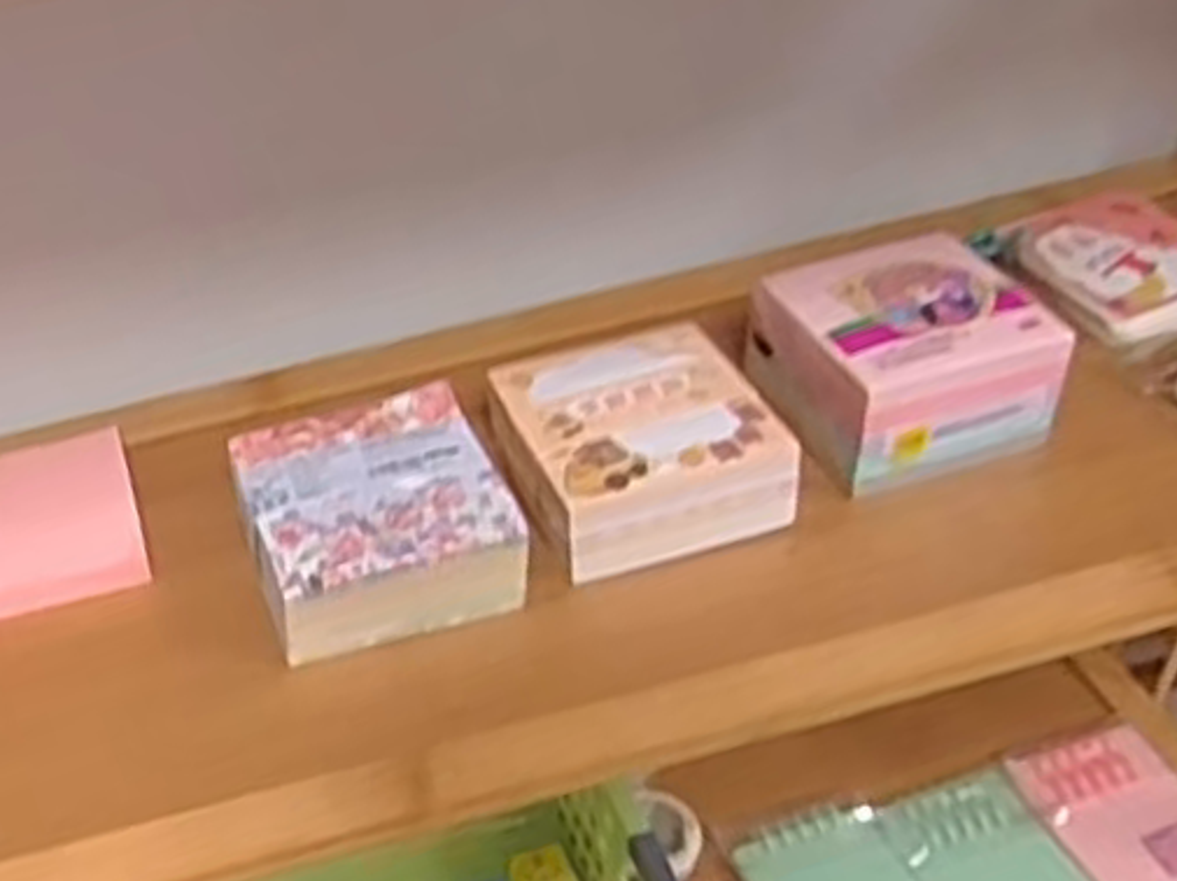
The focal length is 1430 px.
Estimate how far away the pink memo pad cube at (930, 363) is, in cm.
51.5
